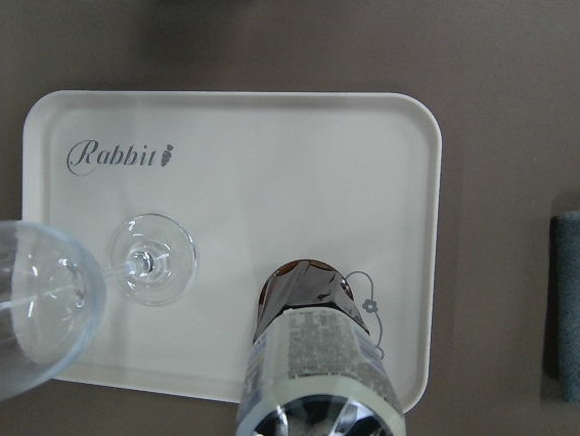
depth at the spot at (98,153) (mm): 361
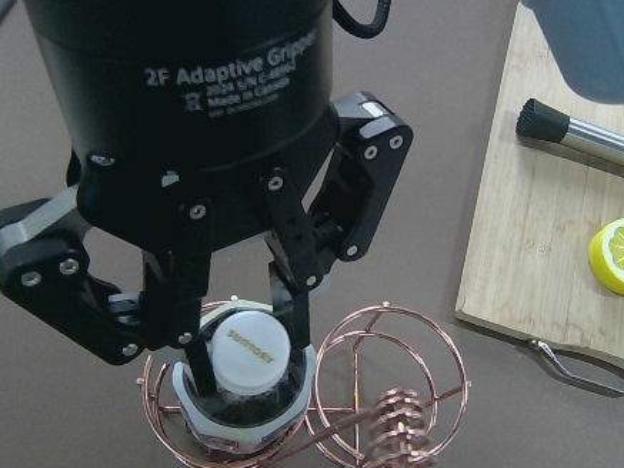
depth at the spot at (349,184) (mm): 253
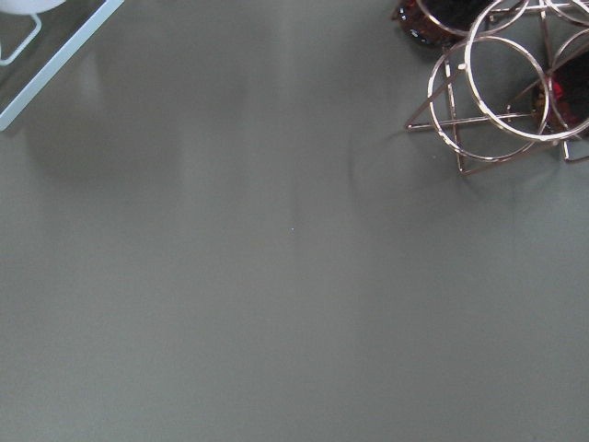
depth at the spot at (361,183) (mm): 351
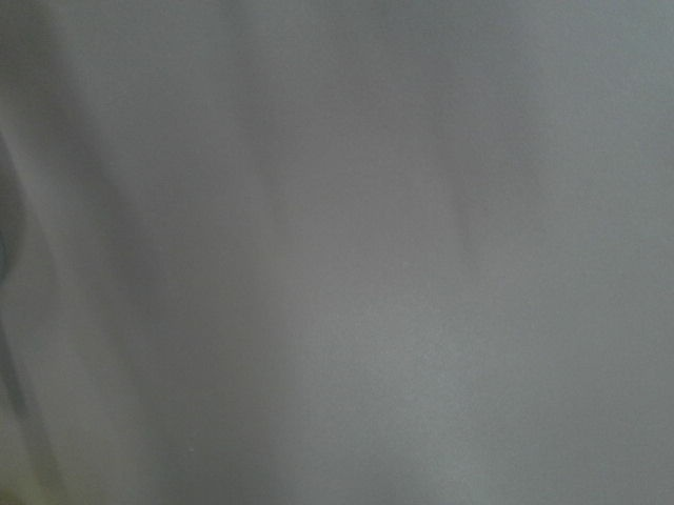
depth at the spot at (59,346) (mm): 301
